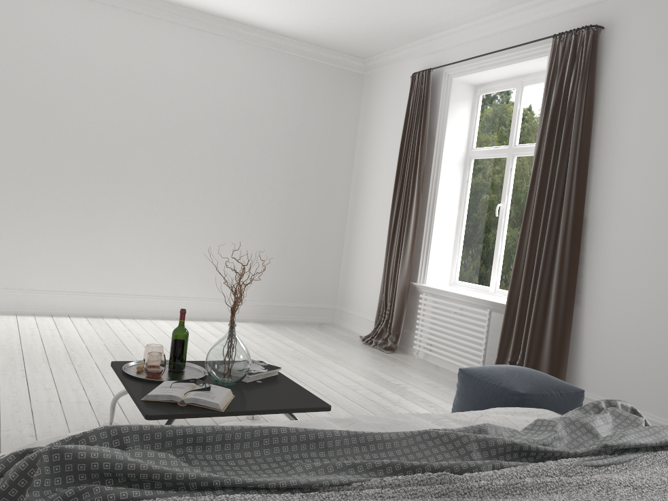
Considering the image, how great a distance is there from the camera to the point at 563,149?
423 cm

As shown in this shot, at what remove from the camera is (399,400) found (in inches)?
160

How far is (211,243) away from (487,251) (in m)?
2.76

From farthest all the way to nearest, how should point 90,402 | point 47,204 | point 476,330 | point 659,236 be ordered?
point 47,204
point 476,330
point 659,236
point 90,402

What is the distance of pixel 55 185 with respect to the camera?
17.9ft

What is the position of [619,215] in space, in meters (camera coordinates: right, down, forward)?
(1.87, -0.23, 3.97)

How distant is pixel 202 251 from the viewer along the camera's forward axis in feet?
20.3

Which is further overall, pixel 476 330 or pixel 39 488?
pixel 476 330

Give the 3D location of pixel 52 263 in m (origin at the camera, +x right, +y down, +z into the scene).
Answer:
(-2.58, 0.12, 5.50)

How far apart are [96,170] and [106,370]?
2389mm

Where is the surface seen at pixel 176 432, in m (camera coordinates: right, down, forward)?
(-0.34, 0.39, 1.29)

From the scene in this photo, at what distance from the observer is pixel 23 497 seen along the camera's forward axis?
108 cm

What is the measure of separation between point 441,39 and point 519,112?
1085mm

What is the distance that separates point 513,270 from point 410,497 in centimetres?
347

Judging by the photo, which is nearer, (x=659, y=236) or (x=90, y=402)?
(x=90, y=402)

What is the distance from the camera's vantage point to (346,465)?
1359mm

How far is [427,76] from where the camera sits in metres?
5.71

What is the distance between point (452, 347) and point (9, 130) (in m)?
4.29

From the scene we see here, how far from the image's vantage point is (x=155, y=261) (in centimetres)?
595

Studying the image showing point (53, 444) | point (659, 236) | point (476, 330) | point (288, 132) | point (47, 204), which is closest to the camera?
point (53, 444)

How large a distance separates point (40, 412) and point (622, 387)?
3415mm

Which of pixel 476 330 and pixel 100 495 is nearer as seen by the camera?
pixel 100 495

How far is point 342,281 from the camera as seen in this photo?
6.94m
